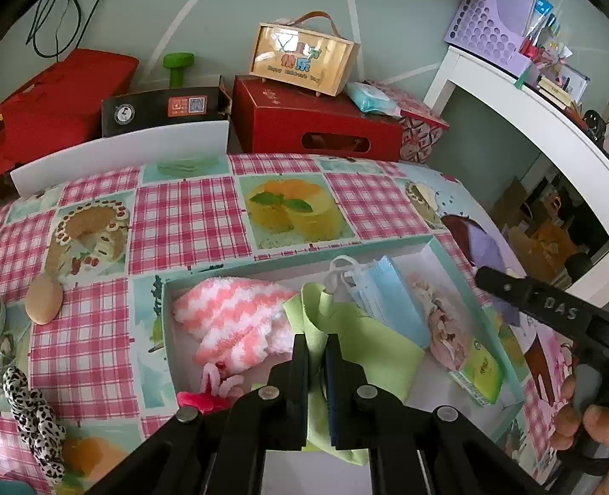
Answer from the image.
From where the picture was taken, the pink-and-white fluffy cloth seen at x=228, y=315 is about 0.156 metres away.
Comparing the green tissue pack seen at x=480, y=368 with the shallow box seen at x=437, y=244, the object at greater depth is the shallow box.
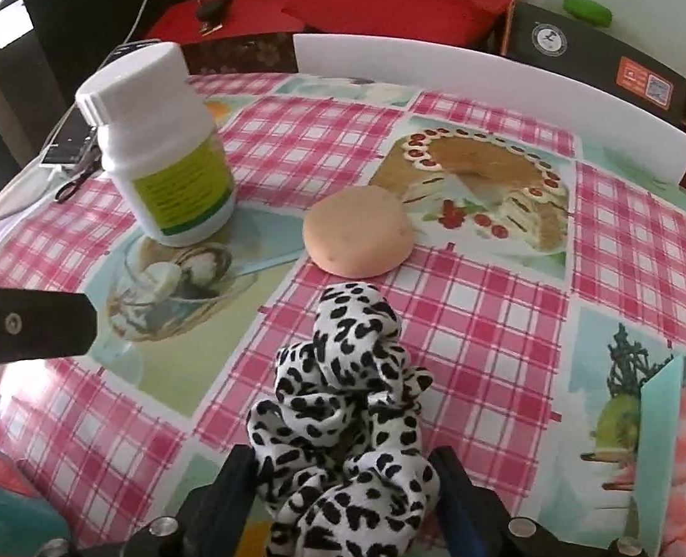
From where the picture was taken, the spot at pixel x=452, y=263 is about 0.167 metres away.
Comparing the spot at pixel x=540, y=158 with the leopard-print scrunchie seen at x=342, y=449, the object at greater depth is the spot at pixel x=540, y=158.
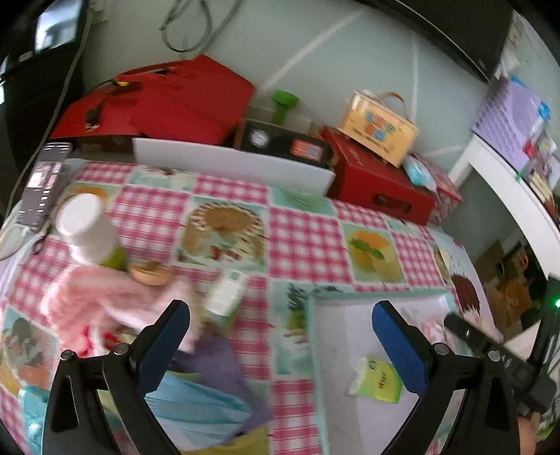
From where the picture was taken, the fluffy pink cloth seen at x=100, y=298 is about 0.146 metres away.
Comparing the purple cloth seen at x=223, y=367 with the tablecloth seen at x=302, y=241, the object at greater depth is the tablecloth.
